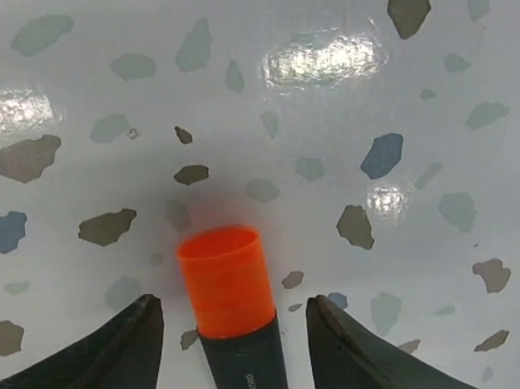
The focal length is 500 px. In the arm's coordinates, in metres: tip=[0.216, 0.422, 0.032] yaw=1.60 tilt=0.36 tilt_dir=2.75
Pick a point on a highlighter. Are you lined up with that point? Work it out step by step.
Highlighter: pixel (222, 262)
Going straight down, the gripper lands at: (229, 294)
Gap right in the image ≈ -0.002 m
Gap up in the image ≈ 0.011 m
Image right, in the arm's axes = (cos(yaw), sin(yaw)) = (cos(1.60), sin(1.60)) = (-0.029, 1.000)
Image up, in the arm's axes = (-sin(yaw), cos(yaw)) = (-1.000, -0.029)
Move = gap right × image right + gap up × image up = -0.002 × (-0.029, 1.000) + 0.011 × (-1.000, -0.029) = (-0.011, -0.002) m
Goal = tip + move = (0.216, 0.422) + (-0.011, -0.002) = (0.205, 0.420) m
Distance to move = √((-0.011)² + (-0.002)²) = 0.011 m
Lined up (within 0.02 m)? 0.011 < 0.02, so yes
